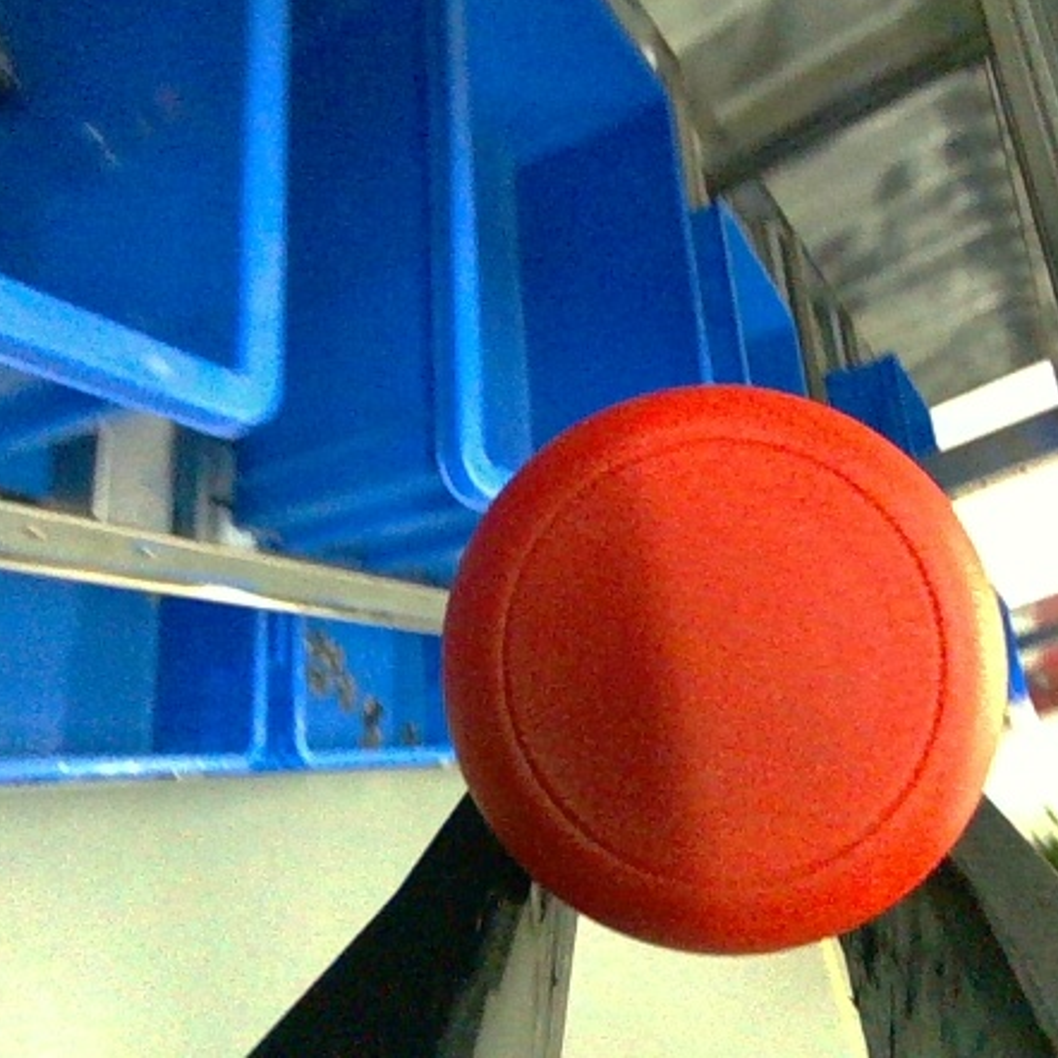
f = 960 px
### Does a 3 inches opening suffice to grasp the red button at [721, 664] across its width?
Yes.

